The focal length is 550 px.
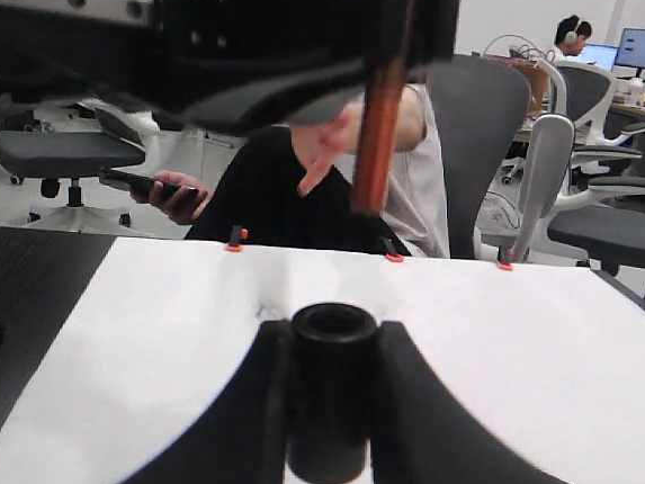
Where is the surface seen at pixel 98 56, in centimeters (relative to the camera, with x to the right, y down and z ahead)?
(-6.0, -5.0, 14.8)

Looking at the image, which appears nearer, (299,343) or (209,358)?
(299,343)

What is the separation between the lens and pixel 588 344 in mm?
534

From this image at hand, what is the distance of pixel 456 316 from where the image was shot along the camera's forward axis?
55.5 centimetres

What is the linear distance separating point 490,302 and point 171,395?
0.351 metres

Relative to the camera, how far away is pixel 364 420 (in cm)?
10.8

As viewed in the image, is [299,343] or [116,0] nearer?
[299,343]

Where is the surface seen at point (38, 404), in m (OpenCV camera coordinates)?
(-0.185, 0.106, 0.371)

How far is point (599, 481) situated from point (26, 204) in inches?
93.81

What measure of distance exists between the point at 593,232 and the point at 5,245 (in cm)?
179.2

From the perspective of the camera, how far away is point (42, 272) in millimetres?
534

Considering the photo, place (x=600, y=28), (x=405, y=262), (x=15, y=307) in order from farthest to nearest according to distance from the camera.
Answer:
(x=600, y=28) → (x=405, y=262) → (x=15, y=307)

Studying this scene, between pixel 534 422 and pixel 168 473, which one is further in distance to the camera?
pixel 534 422

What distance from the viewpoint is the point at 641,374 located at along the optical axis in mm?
495

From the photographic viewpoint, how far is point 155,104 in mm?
156

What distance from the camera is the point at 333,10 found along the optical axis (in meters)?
0.116

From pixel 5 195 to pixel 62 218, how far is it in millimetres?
495

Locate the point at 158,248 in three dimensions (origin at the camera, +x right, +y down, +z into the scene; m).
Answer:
(-0.182, 0.007, 0.616)

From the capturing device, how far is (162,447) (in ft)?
1.148

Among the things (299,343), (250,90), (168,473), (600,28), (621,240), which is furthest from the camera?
(600,28)

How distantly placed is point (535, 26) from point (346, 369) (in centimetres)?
417.5

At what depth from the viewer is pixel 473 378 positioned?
45.9 cm

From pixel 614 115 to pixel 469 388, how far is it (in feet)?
11.363
